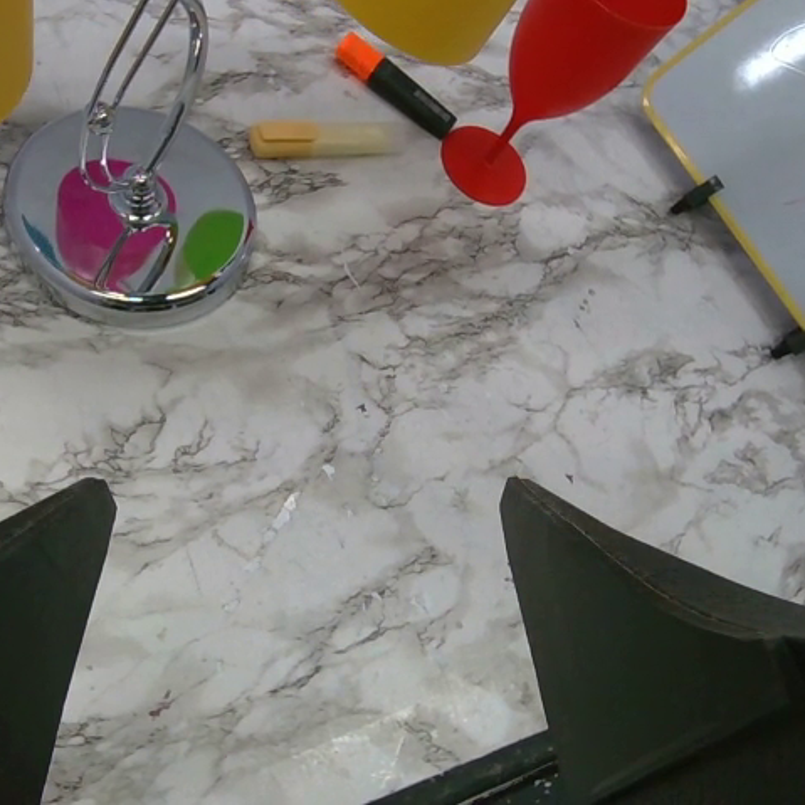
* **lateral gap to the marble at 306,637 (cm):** left by 0.9
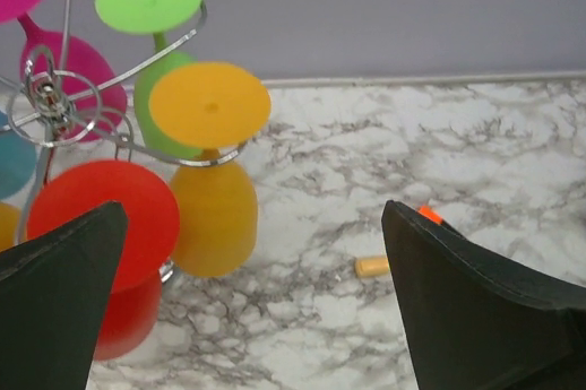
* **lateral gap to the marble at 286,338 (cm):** right by 2.2
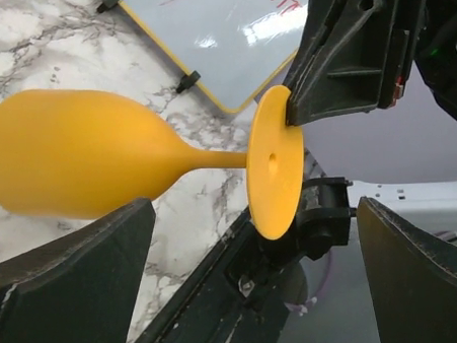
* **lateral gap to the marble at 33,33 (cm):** left by 25.9
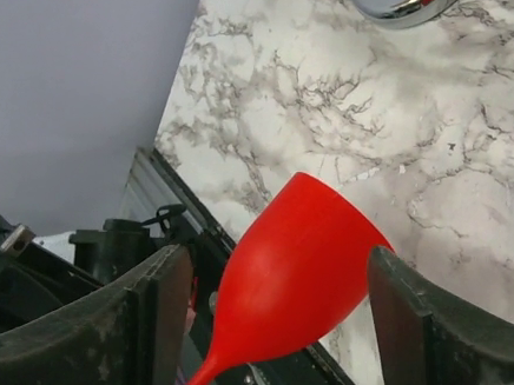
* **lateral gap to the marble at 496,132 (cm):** right by 14.7
